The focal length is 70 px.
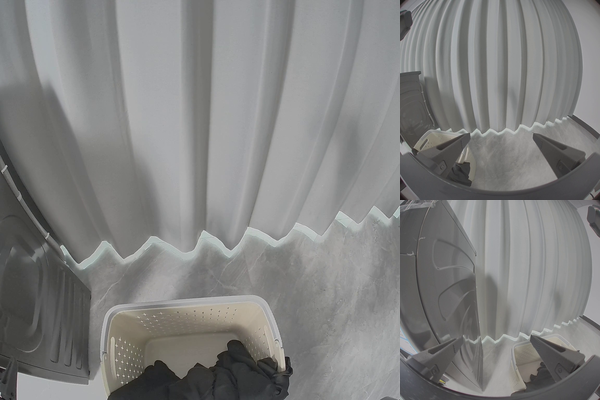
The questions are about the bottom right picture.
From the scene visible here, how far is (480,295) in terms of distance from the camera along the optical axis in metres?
0.581

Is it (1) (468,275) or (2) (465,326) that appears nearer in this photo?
(2) (465,326)

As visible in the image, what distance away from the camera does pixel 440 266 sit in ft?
0.266

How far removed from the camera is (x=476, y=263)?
47.4 cm

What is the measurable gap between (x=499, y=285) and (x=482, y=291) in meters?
0.159

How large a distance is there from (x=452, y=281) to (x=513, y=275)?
566 millimetres

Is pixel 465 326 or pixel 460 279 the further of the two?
pixel 465 326

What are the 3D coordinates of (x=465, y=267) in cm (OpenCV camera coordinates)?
(-10.6, -9.9, 19.2)

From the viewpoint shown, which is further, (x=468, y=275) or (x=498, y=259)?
(x=498, y=259)

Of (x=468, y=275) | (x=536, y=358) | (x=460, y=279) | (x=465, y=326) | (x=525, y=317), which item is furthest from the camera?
(x=525, y=317)

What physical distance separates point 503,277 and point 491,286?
0.124m

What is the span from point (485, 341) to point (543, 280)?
0.890m

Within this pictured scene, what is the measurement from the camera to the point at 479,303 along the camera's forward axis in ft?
1.940

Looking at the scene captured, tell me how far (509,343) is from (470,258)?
33.28 inches

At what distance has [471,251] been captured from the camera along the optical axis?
252mm

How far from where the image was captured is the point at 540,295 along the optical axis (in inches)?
25.38

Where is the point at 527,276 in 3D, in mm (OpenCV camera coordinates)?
(228, -193, 563)

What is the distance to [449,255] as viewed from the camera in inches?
3.95

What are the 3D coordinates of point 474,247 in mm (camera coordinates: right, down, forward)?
(-177, -392, 431)

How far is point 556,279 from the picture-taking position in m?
0.650

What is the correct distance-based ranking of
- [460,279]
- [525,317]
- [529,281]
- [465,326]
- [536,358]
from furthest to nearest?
1. [525,317]
2. [529,281]
3. [536,358]
4. [465,326]
5. [460,279]

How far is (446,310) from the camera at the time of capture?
100mm

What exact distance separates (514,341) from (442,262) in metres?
0.900
